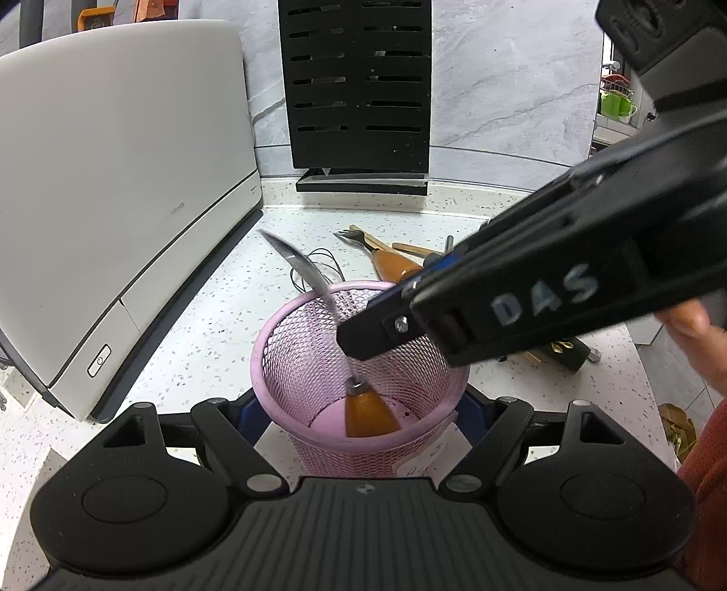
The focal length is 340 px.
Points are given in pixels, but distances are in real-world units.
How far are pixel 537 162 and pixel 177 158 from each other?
0.411 meters

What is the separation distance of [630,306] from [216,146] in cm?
38.3

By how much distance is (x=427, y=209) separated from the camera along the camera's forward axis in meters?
0.427

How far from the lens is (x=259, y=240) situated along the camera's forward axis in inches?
15.51

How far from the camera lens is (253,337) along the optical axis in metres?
0.272

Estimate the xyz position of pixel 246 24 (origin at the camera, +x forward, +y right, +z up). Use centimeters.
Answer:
(29.9, -15.1, 35.3)

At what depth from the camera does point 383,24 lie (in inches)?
9.96

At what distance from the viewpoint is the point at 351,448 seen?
0.098 meters

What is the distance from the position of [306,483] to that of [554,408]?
0.693 feet

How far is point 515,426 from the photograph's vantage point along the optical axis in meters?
0.079

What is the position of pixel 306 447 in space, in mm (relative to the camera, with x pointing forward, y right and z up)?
(104, -19, -48)

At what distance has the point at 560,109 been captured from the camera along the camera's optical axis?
1.015 ft

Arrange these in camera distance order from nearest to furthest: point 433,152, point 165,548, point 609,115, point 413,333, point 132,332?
point 165,548 < point 413,333 < point 132,332 < point 433,152 < point 609,115

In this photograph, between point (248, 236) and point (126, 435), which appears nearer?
point (126, 435)

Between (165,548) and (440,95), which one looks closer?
(165,548)

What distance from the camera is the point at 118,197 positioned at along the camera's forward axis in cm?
19.9

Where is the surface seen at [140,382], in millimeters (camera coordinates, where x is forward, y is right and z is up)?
(233, -189, -67)

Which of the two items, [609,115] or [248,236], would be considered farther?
[609,115]

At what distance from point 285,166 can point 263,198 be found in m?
0.059

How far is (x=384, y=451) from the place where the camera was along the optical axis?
0.100 meters

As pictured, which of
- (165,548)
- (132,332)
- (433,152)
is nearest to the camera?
(165,548)

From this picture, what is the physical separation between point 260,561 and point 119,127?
0.279 metres

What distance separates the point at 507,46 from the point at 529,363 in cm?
34.4
